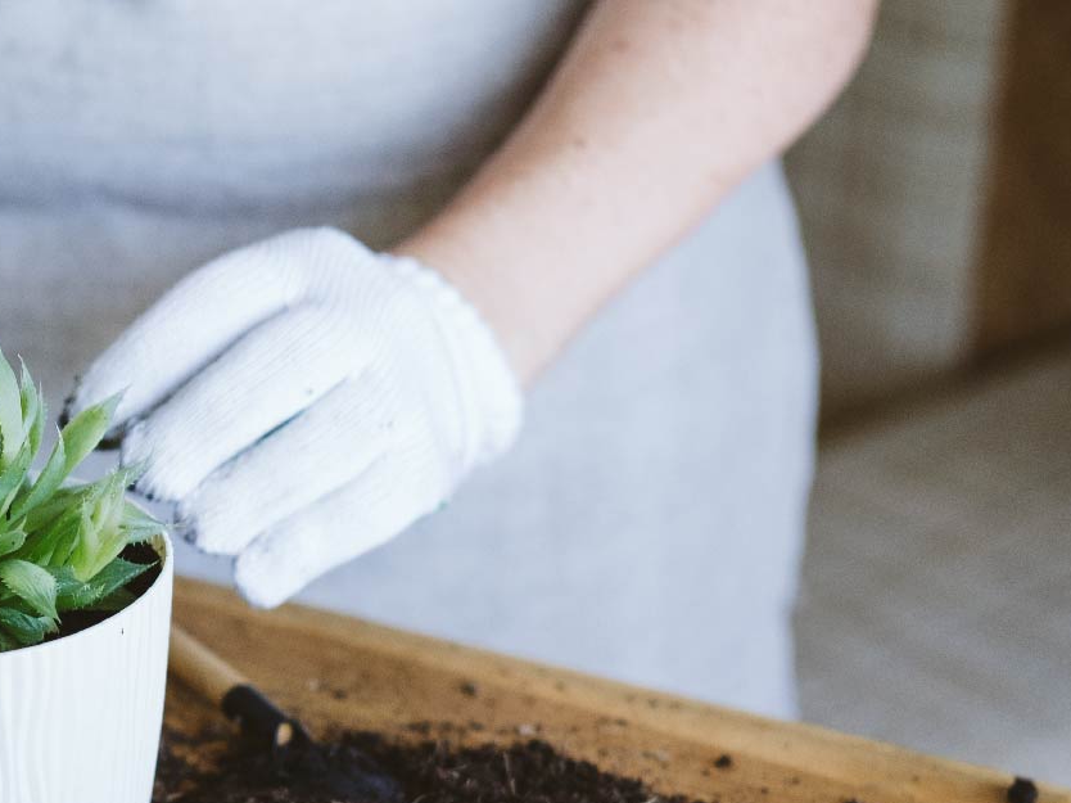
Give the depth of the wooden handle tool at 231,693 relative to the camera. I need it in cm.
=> 84.4cm
